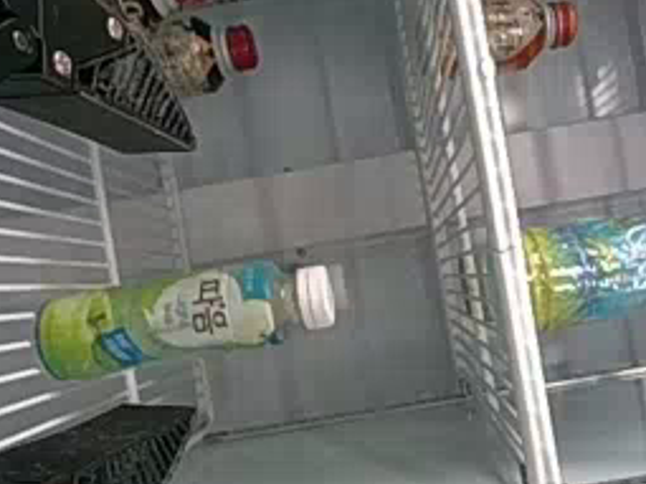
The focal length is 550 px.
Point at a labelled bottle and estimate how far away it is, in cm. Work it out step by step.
Position in the image: (107, 330)
Edges: (40, 345), (331, 288)
Apparent size = √((331 − 40)² + (345 − 288)²) = 297 px
Real size ≈ 17.9 cm
Distance from the camera = focal length × real size / apparent size = 550 × 17.9 / 297 = 33.1 cm
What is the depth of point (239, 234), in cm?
60.7
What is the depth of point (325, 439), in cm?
51.8
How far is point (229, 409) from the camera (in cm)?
61.6
